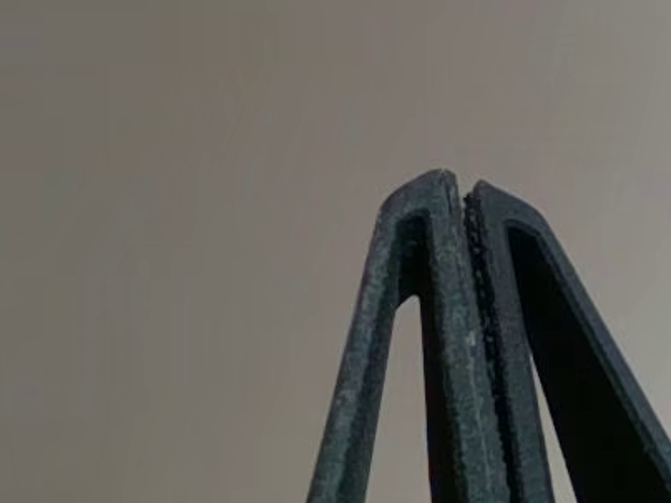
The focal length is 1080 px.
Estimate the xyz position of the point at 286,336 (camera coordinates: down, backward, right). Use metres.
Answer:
(0.053, -0.665, -0.027)

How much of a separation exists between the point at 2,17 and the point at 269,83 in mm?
133

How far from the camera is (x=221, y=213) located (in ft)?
1.991

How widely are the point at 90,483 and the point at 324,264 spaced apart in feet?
0.896

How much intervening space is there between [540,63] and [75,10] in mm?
228

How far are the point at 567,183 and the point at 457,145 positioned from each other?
0.064m

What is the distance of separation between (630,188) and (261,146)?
19.8cm

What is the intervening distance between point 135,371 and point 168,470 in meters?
0.101

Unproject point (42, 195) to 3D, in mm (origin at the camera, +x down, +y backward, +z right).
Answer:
(-30, -606, -159)

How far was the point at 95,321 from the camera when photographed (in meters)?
0.666

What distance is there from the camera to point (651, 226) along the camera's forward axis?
595 millimetres

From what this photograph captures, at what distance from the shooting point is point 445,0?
513 mm

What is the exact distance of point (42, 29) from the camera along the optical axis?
1.761ft

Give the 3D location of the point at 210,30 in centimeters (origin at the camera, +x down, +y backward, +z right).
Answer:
(-10.6, -53.2, -5.9)

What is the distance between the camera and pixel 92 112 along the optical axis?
567 millimetres

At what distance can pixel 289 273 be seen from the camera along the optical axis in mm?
632

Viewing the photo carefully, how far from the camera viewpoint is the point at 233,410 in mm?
715

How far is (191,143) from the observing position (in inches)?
22.67
